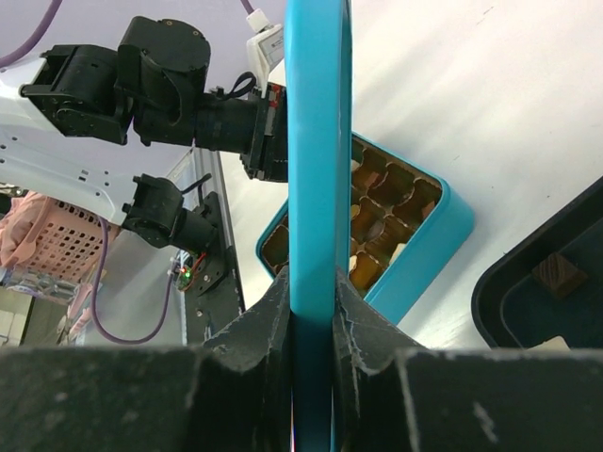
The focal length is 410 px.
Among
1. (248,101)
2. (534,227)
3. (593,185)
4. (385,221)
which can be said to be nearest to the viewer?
(593,185)

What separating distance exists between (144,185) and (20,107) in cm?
20.5

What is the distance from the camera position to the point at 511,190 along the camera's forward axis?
35.4 cm

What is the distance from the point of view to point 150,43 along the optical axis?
329 millimetres

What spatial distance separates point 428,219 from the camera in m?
0.334

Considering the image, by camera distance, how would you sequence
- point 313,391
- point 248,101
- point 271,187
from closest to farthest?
point 313,391
point 248,101
point 271,187

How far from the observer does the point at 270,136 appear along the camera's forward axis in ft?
1.376

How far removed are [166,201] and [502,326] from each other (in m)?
0.467

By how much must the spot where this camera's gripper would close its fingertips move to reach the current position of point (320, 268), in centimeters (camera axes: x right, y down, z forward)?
(0.1, -0.7, -5.5)

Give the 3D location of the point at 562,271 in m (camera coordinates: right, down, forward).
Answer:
(0.189, 0.033, 0.285)

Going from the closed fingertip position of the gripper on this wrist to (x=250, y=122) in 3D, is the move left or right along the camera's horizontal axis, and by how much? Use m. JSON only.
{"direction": "left", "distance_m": 0.055}

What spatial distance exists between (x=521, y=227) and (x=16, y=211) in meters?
1.033

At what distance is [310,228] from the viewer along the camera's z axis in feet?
0.300

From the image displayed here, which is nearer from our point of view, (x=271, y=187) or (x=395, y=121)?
(x=395, y=121)

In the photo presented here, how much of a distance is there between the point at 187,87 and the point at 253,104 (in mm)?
84

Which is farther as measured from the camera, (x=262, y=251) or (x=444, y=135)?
(x=262, y=251)

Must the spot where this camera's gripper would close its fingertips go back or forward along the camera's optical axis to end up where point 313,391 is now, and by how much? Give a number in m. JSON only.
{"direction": "back", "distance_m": 0.048}

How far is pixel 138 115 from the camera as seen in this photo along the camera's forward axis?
39.2 centimetres

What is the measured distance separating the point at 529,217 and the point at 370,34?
407mm

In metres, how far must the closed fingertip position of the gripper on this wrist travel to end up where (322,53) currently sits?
0.086

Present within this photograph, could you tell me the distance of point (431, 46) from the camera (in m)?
0.507

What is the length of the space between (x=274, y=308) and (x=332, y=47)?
0.060 metres

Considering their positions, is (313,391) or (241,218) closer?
(313,391)

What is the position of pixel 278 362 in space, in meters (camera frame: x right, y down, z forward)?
(-0.004, 0.025, 0.076)

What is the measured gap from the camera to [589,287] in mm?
281

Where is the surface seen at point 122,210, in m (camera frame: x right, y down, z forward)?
(-0.242, -0.021, 0.561)

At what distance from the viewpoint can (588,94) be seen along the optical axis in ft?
1.118
